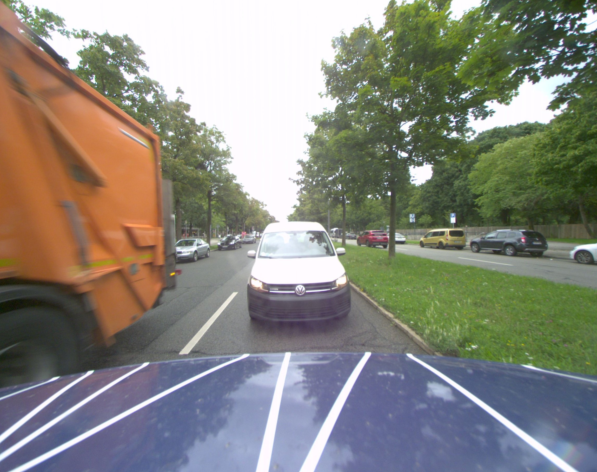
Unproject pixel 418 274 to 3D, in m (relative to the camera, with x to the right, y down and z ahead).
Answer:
(3.89, 1.23, 7.90)

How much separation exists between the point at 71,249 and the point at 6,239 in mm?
401

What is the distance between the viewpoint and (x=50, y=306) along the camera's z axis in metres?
1.92

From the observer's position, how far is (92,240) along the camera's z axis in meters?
2.43

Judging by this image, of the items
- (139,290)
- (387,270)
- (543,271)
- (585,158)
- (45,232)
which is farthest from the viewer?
(585,158)

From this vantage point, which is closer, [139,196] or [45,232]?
[45,232]

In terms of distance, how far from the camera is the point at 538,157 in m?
17.6

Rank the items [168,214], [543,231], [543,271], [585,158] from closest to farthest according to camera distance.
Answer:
[168,214] < [543,271] < [585,158] < [543,231]

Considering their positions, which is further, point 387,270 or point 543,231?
point 543,231

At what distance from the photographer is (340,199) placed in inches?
677

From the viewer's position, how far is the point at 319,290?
3637 mm

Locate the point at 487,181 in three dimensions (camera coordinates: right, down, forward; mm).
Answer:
(26153, -7639, 34086)

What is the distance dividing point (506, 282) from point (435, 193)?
5620 cm

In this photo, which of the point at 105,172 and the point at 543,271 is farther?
the point at 543,271

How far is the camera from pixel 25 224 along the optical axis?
5.47ft

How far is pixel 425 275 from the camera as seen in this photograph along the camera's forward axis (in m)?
7.56

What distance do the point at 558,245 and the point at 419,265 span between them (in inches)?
813

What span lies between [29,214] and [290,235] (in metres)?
3.93

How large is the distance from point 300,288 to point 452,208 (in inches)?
2428

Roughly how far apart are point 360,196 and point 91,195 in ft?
33.1

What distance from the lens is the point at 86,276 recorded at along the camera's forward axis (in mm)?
2279

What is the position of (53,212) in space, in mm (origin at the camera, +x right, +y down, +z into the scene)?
(-2115, -201, 1945)

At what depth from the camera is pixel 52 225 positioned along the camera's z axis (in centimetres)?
186
